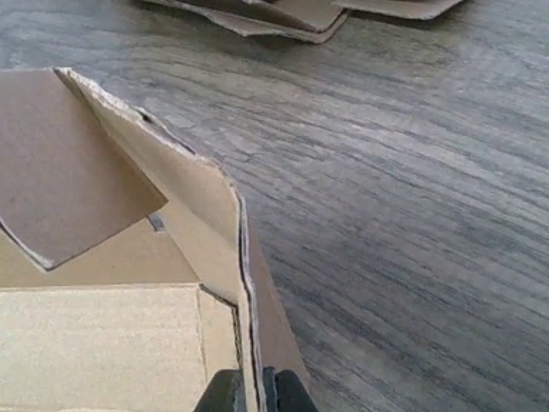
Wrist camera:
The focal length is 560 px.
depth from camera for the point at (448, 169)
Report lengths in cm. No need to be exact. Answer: 23 cm
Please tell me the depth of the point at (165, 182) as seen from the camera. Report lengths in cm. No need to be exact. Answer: 12 cm
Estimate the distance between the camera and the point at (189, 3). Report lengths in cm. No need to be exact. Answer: 29 cm
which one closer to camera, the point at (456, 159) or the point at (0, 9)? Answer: the point at (456, 159)
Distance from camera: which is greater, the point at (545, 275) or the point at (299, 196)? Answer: the point at (299, 196)
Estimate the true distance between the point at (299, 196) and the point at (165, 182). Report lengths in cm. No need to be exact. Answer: 13 cm
